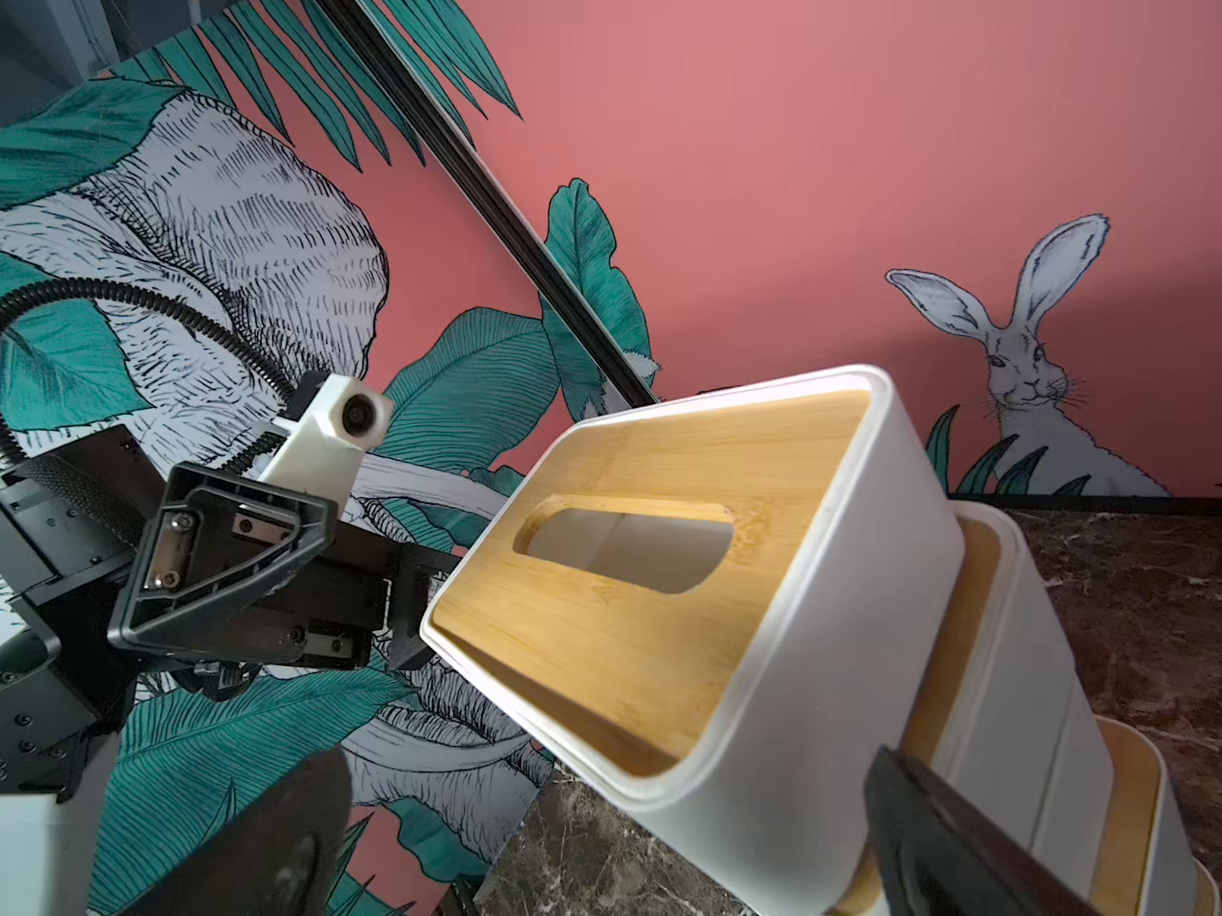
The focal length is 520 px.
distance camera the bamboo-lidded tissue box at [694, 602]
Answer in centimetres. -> I'd say 13.2 cm.
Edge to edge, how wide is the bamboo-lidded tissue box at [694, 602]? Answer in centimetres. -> It's about 11.1 cm across.
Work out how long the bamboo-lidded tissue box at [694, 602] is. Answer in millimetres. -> 168 mm or so.
